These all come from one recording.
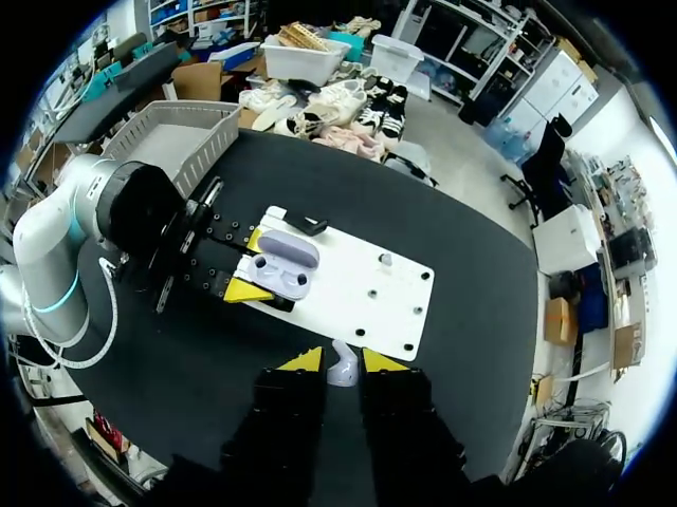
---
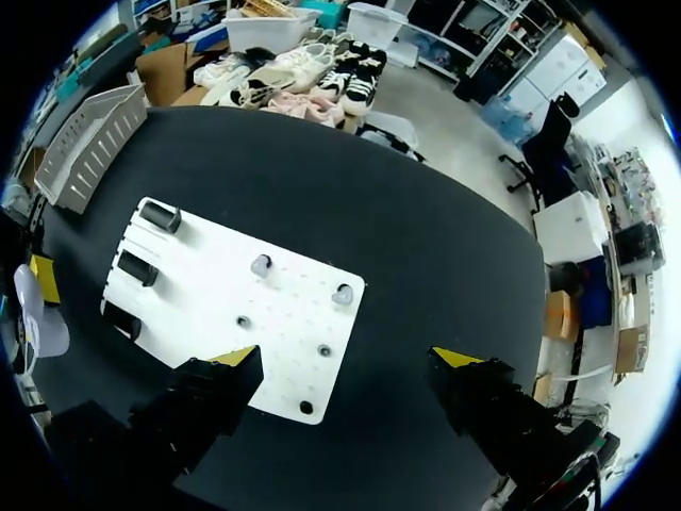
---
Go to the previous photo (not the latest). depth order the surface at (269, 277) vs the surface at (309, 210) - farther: The surface at (309, 210).
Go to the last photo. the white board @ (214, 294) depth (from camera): 19.1 centimeters.
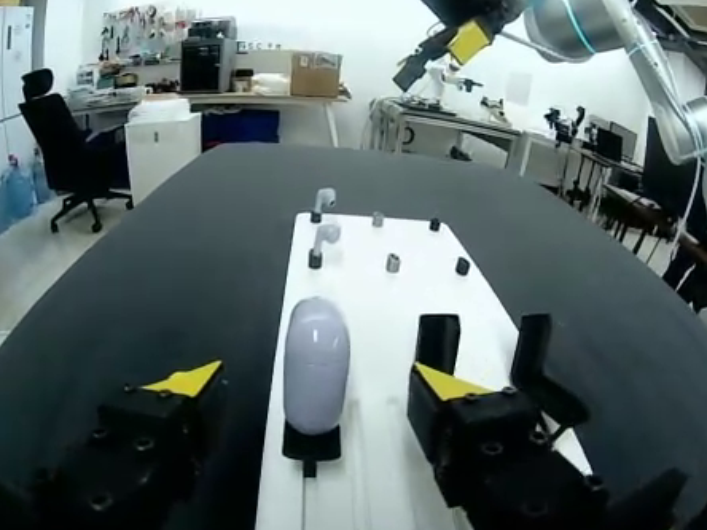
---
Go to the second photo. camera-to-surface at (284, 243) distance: 22.6 centimeters.
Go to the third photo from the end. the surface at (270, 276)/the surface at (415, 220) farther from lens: The surface at (415, 220).
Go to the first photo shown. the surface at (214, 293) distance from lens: 14.9 centimeters.
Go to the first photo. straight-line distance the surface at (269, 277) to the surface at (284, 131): 71.9 centimeters.
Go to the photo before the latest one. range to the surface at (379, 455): 19.1 centimeters.
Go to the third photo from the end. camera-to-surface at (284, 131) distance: 66.6 centimeters.
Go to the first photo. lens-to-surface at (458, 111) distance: 216.0 centimeters.
